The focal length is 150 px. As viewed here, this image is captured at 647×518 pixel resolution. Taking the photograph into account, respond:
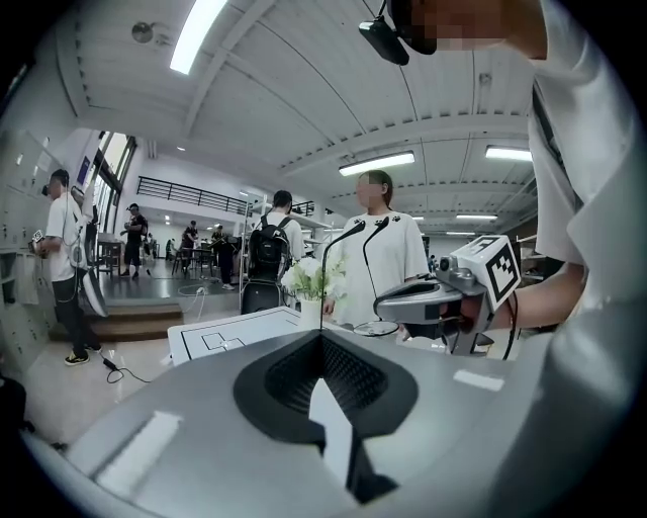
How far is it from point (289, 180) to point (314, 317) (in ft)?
11.61

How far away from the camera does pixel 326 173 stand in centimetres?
307.9

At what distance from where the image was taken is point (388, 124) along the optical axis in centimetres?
155.8

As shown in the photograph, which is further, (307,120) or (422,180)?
(422,180)

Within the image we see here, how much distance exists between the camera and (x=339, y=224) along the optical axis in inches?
181.13

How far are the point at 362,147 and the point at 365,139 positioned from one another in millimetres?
126

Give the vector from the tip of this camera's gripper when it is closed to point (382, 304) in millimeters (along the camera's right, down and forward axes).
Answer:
(65, 2, 54)

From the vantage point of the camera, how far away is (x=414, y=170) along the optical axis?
2503mm

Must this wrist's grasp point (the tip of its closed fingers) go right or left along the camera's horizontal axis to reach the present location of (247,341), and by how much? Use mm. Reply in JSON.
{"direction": "left", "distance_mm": 262}

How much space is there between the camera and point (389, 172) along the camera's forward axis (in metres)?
2.75

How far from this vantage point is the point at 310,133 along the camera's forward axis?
190.3cm

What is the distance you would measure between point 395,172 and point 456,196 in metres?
2.06

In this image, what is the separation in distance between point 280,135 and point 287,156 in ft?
1.91

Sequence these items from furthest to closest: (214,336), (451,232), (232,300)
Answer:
1. (451,232)
2. (232,300)
3. (214,336)

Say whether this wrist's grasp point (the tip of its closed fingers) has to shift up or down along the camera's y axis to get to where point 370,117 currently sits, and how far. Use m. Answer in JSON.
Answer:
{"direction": "up", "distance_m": 1.838}

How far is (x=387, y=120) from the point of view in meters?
1.49

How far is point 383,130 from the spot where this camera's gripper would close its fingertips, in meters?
2.52

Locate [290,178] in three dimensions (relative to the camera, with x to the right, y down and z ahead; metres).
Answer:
(-0.658, -1.802, 3.265)

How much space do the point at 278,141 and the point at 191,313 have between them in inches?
120.58

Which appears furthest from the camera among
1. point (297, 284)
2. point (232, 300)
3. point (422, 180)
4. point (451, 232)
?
point (451, 232)

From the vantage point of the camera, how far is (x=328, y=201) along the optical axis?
4315 millimetres

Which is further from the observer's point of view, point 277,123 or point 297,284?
point 277,123

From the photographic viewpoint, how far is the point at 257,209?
248.7 centimetres

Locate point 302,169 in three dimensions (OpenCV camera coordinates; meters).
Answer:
(-0.310, -1.653, 2.653)

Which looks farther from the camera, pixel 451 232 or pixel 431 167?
pixel 451 232

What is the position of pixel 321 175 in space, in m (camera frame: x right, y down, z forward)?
(0.063, -1.818, 3.180)

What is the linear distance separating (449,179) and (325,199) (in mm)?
3156
